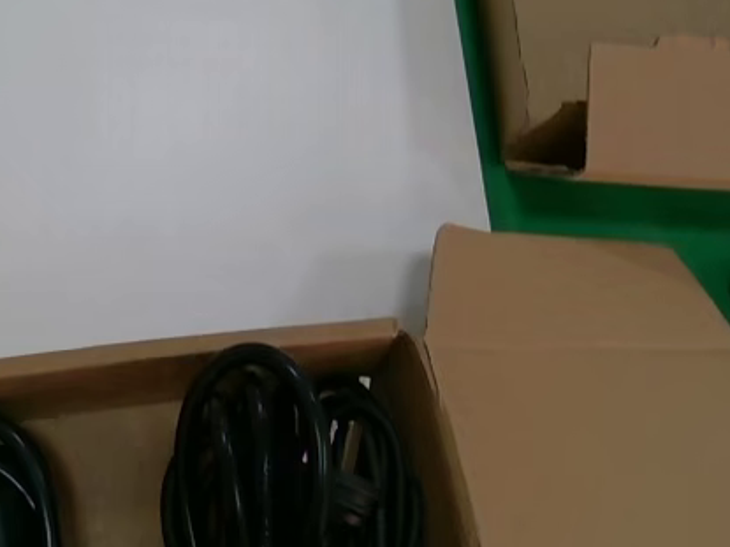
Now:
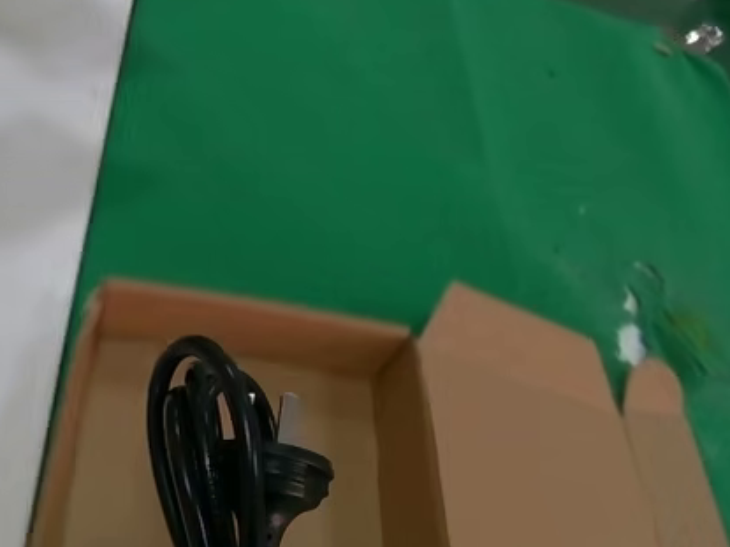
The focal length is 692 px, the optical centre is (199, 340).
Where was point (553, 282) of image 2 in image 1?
out of view
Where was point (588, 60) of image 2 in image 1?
out of view
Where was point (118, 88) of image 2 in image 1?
out of view
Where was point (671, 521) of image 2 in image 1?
out of view
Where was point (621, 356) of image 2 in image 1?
out of view
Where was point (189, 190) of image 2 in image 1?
out of view
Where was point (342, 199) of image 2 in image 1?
out of view
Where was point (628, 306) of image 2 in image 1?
out of view
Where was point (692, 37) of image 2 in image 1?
out of view
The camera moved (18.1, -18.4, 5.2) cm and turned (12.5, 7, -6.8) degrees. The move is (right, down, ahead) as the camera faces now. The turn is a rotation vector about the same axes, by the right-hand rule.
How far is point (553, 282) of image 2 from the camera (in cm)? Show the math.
Same point in image 1: out of view, so can't triangulate
Estimated depth: about 49.9 cm
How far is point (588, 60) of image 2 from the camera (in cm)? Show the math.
Same point in image 1: out of view, so can't triangulate
Estimated depth: about 65.2 cm
